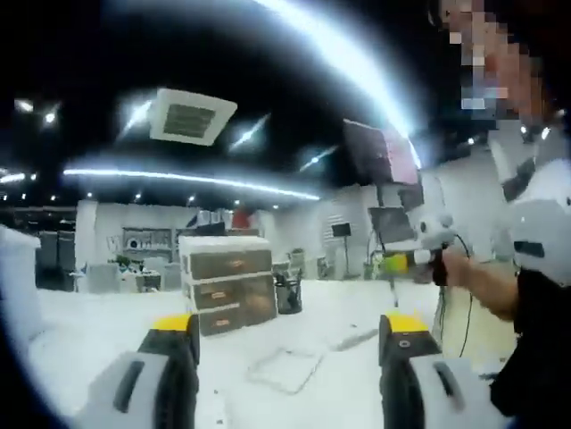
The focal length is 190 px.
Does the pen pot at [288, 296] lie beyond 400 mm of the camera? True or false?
True.

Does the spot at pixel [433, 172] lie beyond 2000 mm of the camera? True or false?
True.

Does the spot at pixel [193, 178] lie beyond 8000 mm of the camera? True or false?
False.

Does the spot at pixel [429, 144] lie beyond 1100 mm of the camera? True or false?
True.

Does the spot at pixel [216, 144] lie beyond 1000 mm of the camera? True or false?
True.

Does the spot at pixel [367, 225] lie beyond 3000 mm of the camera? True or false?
True.

